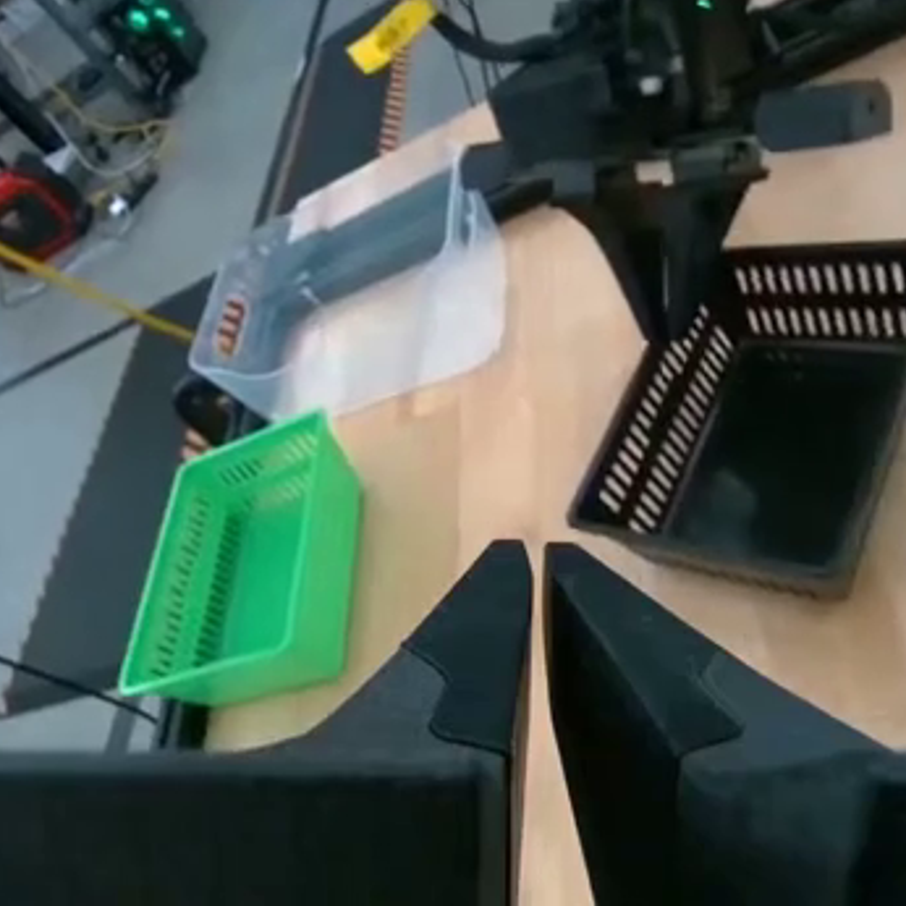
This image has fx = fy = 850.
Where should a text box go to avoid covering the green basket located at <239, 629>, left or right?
Right.
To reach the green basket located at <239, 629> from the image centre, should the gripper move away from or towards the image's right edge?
Away from.
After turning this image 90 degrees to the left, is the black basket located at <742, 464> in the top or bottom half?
Top.
